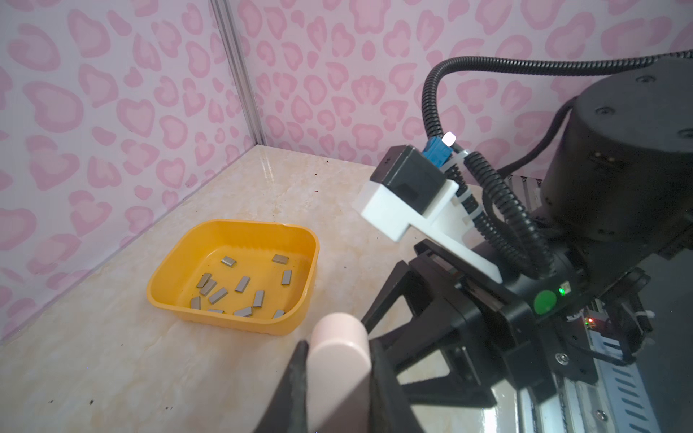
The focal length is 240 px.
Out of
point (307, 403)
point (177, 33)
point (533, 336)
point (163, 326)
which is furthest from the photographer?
point (177, 33)

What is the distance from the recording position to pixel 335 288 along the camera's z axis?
1.328ft

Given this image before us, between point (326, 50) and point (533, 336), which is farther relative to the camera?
point (326, 50)

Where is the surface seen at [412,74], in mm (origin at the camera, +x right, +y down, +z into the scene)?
(170, -300, 551)

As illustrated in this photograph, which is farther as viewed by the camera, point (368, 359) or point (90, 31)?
point (90, 31)

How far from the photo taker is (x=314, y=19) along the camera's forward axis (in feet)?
1.842

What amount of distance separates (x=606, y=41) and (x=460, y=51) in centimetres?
22.3

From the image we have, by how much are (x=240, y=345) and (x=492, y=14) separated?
676 millimetres

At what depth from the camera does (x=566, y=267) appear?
0.144 metres

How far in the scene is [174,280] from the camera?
0.398 meters

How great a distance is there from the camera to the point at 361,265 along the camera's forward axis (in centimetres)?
43.4

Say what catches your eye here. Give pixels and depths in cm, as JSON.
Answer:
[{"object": "staples", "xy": [240, 285], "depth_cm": 41.0}, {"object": "pale pink stapler", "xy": [339, 374], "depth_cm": 7.7}, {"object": "yellow tray", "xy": [232, 222], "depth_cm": 44.0}]

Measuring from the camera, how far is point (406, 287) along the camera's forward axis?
0.601 ft

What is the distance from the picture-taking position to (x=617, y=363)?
0.292 m

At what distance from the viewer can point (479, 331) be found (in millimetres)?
127

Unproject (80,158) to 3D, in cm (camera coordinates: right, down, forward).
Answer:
(-47.0, -9.9, 44.3)

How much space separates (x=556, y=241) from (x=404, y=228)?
0.333ft

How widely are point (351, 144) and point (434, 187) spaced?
0.612 meters
